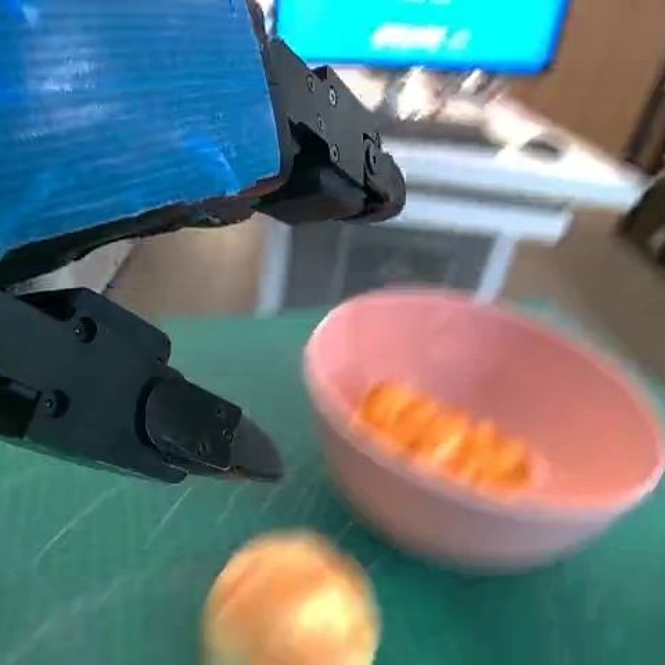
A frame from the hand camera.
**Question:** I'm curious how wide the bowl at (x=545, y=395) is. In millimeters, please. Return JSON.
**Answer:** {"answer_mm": 168}

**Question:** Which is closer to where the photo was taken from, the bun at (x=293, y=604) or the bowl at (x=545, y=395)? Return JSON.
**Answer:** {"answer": "bun"}

